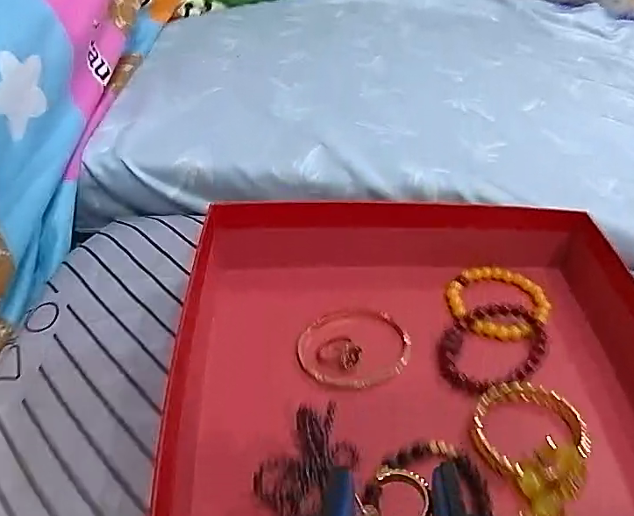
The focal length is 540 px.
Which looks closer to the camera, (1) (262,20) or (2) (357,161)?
(2) (357,161)

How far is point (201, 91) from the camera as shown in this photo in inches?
18.96

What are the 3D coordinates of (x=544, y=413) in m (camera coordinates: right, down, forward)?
(0.116, 0.078, 0.249)

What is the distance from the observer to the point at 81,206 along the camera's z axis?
15.81 inches

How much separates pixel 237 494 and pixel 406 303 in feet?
0.501

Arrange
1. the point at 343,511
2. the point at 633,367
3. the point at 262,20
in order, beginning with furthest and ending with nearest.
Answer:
the point at 262,20 → the point at 633,367 → the point at 343,511

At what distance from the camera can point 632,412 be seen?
0.810 ft

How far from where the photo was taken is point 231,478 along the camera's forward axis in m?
0.223

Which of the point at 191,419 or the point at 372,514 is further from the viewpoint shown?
the point at 191,419

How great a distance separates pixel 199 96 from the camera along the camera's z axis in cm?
47.1

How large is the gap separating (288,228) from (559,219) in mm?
171

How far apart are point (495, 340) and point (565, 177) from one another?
0.176m

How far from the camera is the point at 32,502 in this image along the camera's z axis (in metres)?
0.208

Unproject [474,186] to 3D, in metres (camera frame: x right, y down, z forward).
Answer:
(0.108, -0.052, 0.363)

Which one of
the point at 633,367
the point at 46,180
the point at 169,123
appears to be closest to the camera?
the point at 633,367

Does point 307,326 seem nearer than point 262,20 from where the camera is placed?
Yes

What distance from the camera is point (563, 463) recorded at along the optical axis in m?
0.213

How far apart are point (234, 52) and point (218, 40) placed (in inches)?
2.30

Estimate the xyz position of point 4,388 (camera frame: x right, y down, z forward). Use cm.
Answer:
(-17.8, 6.5, 26.2)

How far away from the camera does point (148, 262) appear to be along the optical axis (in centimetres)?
34.8

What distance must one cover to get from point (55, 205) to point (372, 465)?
29.9 cm

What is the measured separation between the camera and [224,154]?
0.390 m

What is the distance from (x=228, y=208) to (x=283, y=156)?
87mm
